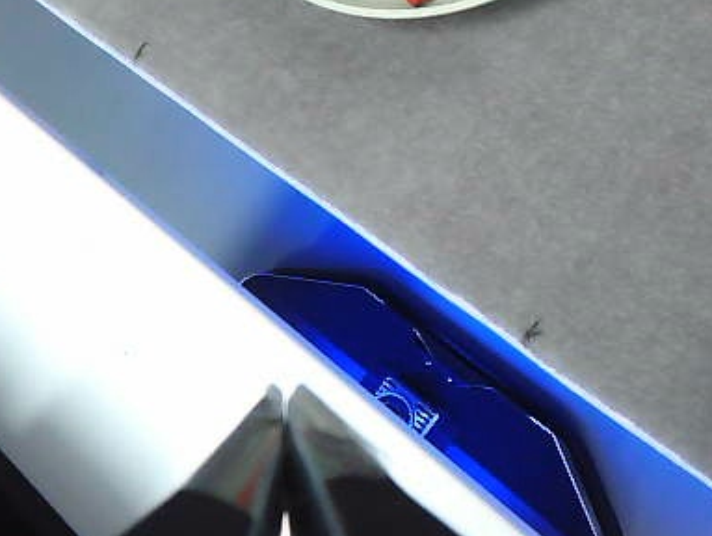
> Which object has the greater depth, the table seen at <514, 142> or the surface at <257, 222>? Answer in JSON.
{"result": "surface at <257, 222>"}
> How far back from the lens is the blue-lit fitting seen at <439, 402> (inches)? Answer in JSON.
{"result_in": 36.8}
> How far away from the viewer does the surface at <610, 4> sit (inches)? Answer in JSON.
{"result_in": 12.9}
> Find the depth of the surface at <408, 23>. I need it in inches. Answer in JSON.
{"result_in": 13.8}
